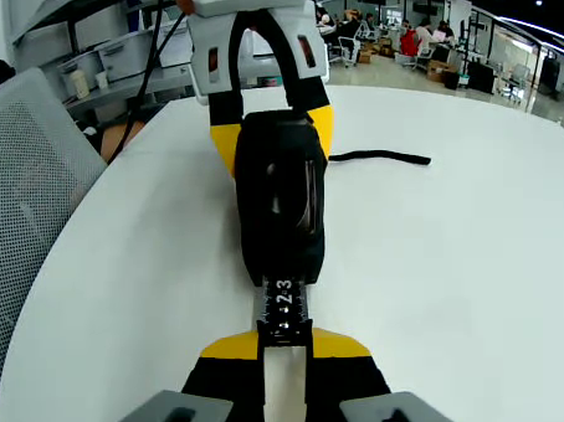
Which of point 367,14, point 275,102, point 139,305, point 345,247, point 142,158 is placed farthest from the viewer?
point 367,14

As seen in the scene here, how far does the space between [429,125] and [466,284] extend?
271 mm

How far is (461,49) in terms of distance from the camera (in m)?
3.31

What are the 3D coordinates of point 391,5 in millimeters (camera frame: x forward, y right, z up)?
(3935, 2295, 4353)

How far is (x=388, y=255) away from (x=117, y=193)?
259mm

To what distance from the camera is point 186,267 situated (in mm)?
166

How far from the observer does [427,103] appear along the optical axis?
0.41 m

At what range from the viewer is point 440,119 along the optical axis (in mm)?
348

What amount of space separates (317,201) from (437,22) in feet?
21.04

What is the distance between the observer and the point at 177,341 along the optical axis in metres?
0.13

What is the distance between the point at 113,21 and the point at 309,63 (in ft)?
8.15

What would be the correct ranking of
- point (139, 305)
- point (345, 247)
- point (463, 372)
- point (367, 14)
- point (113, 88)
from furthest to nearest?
point (367, 14), point (113, 88), point (345, 247), point (139, 305), point (463, 372)

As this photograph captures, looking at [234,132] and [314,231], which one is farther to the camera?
[234,132]

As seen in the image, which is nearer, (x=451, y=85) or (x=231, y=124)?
(x=231, y=124)

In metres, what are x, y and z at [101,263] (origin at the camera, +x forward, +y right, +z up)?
(0.168, -0.142, -0.042)

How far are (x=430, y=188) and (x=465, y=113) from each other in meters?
0.31

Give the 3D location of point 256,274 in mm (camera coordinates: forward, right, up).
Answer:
(143, -14, -35)

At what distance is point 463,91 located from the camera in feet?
10.59

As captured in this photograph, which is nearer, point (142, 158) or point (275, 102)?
point (142, 158)

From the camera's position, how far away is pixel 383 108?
37.1 cm

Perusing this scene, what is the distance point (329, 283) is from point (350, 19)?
4.91 m

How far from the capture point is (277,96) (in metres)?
0.43

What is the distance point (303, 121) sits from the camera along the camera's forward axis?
0.14m
